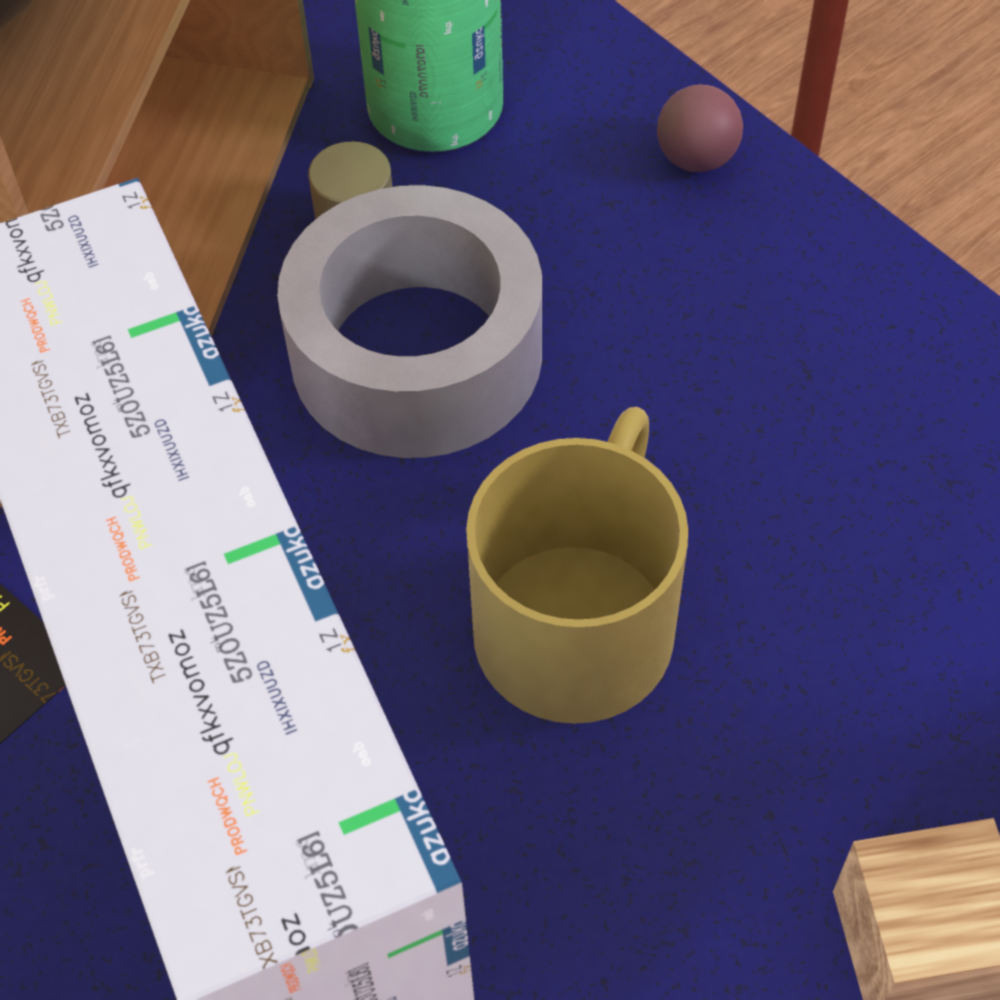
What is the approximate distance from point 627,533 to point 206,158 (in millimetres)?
293

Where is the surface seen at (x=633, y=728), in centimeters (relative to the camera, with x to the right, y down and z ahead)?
(5.1, 8.8, 67.1)

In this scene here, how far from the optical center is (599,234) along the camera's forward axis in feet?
2.641

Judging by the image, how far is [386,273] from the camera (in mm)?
778

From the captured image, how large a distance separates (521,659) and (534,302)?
0.163 m

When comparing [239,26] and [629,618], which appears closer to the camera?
[629,618]

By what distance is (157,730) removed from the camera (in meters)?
0.361

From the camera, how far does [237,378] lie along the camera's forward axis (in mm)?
765

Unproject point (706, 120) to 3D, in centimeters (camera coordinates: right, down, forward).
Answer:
(9.4, -17.3, 79.2)

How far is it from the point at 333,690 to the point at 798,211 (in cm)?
50.9

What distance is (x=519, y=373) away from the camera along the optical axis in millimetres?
729

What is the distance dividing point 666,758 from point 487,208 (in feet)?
0.820

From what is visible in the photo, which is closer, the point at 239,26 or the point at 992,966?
the point at 992,966

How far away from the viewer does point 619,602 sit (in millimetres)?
696

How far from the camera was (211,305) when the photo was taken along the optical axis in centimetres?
77.8

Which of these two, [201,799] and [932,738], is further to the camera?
[932,738]

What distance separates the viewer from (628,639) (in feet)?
2.046
